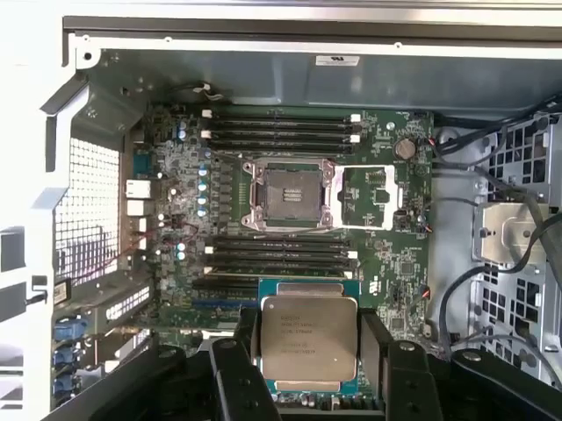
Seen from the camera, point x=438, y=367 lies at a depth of 11.1 centimeters.
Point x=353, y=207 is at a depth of 35.9 centimeters.
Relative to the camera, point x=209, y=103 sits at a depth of 35.3 centimeters.
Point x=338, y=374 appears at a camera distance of 15.6 centimeters.
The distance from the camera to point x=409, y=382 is 8.9 centimeters.
